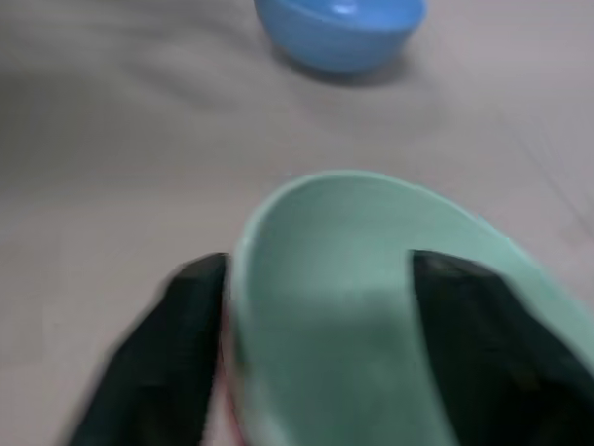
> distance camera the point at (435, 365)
3.4 inches
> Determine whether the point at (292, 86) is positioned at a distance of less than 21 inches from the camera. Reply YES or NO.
YES
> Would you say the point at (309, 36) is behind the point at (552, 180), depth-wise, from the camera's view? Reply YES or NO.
NO
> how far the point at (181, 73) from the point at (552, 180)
11.4 inches
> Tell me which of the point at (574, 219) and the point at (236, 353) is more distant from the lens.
the point at (574, 219)
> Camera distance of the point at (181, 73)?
10.4 inches
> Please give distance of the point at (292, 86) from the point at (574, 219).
8.8 inches
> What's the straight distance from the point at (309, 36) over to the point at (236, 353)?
8.7 inches
